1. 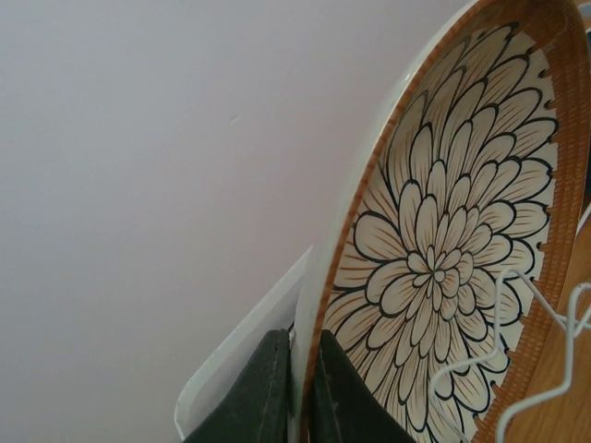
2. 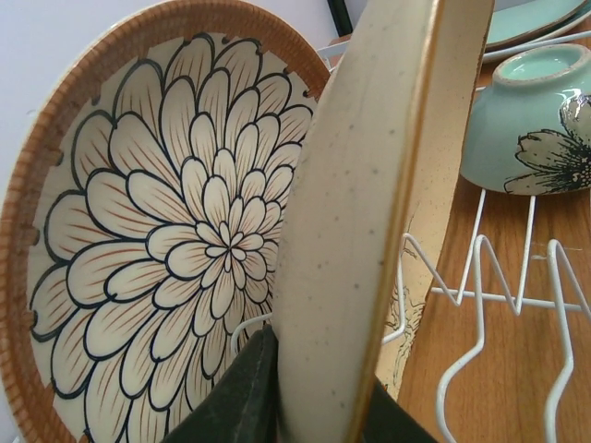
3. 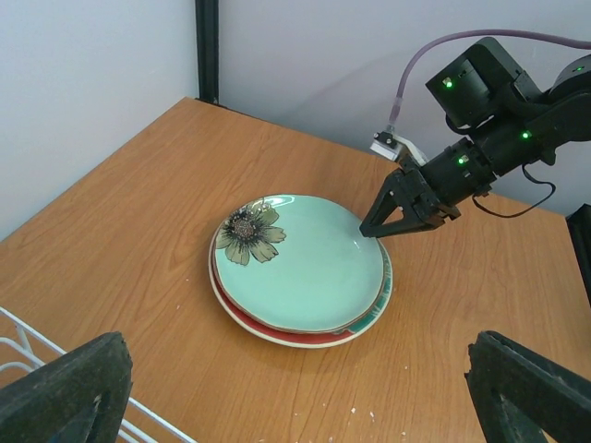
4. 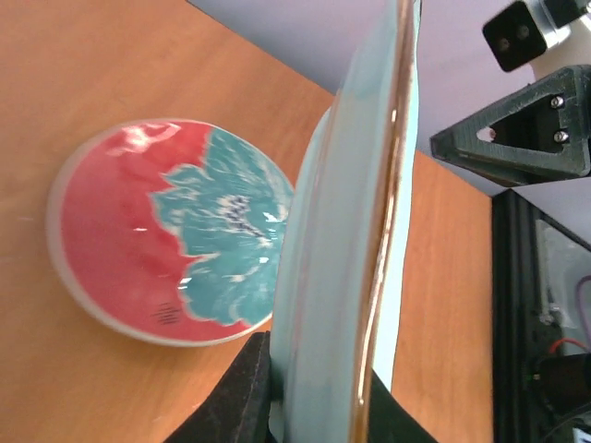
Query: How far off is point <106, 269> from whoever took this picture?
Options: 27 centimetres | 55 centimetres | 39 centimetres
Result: 27 centimetres
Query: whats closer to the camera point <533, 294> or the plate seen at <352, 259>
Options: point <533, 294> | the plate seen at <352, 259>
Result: the plate seen at <352, 259>
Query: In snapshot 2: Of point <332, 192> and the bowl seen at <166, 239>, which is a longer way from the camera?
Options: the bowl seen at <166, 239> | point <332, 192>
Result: the bowl seen at <166, 239>
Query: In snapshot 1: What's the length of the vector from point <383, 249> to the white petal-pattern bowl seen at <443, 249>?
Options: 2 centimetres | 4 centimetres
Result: 4 centimetres
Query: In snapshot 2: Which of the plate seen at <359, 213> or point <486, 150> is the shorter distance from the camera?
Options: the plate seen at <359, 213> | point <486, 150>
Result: the plate seen at <359, 213>
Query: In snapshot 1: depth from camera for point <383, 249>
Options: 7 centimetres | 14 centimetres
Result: 14 centimetres
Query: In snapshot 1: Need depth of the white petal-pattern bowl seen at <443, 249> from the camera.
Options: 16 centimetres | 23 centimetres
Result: 16 centimetres
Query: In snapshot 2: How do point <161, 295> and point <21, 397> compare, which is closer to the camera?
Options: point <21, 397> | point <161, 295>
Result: point <21, 397>
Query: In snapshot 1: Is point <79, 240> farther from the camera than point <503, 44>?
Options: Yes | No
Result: Yes
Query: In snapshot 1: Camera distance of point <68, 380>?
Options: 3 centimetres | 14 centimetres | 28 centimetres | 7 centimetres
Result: 28 centimetres
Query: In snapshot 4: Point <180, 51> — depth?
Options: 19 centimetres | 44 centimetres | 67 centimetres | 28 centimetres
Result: 44 centimetres
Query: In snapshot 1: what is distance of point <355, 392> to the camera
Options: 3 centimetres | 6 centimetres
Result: 6 centimetres
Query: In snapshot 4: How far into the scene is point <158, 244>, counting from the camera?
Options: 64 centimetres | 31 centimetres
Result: 31 centimetres
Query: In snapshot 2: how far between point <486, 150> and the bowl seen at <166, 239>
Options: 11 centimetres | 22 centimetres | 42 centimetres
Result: 22 centimetres
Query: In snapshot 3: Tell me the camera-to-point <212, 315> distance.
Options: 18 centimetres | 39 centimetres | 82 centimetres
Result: 39 centimetres
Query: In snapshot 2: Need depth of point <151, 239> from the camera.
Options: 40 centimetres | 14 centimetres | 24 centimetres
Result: 14 centimetres
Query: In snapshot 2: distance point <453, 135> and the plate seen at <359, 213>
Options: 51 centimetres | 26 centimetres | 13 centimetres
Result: 13 centimetres
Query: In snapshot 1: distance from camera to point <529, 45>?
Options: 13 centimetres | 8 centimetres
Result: 13 centimetres
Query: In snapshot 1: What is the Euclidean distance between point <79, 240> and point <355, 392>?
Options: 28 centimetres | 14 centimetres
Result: 28 centimetres
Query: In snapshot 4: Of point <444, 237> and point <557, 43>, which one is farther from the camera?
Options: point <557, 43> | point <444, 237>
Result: point <444, 237>
